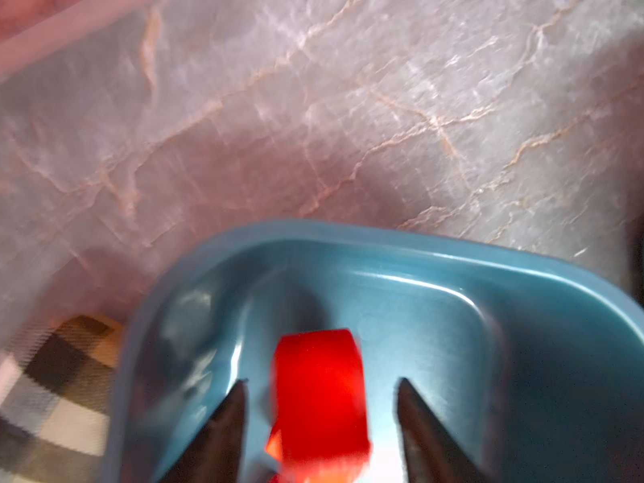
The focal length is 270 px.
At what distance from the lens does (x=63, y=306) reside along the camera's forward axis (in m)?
0.143

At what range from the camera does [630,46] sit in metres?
0.138

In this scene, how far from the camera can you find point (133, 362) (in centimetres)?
7.6

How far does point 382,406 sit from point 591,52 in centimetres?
20.0

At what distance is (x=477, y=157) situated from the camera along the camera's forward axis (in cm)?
14.0

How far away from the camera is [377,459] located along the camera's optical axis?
5.47 inches

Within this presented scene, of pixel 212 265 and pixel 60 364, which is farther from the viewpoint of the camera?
pixel 60 364

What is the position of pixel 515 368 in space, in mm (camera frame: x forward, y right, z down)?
(126, 90, 55)

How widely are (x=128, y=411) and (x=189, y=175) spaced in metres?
0.103

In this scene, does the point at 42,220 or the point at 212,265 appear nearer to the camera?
the point at 212,265

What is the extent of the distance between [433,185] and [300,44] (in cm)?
9.8

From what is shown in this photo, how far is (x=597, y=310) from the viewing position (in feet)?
0.256

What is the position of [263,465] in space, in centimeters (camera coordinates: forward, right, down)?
(13.9, -3.0, 10.7)

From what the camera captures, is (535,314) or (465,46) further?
(465,46)

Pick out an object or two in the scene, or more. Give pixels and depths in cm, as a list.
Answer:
- blurred red brick (318, 397): 10.1 cm

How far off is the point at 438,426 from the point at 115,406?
89 mm

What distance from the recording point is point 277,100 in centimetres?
14.2

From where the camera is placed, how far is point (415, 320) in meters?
0.137
